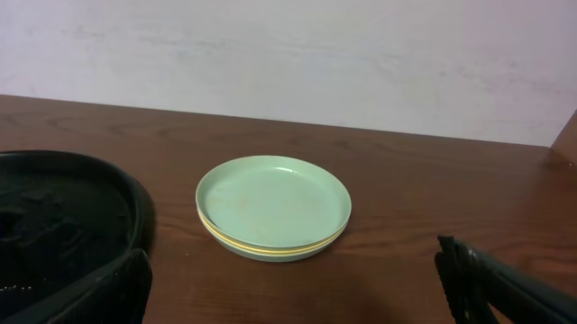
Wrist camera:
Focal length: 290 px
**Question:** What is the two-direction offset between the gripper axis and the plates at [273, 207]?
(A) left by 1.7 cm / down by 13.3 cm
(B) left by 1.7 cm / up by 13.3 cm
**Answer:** A

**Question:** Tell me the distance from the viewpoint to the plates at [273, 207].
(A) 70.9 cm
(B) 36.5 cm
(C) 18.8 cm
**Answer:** B

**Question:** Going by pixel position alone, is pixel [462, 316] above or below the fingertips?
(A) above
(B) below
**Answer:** B

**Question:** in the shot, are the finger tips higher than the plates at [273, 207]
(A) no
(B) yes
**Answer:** A

